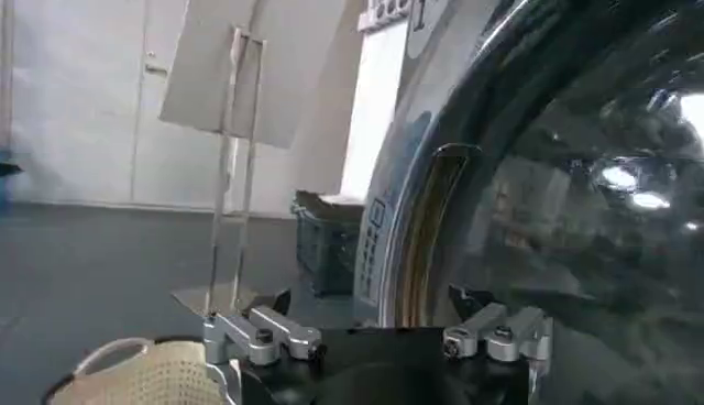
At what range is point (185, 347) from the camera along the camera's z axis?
0.610 meters

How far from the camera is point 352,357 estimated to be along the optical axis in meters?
0.137

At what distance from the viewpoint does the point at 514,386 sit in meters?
0.127

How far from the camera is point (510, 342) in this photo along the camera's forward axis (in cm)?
13.5

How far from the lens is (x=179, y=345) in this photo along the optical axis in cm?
60.8

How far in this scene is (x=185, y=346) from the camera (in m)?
0.609

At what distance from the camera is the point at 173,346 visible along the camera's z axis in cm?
60.5

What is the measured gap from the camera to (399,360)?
0.444 feet

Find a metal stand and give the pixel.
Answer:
(220, 165)
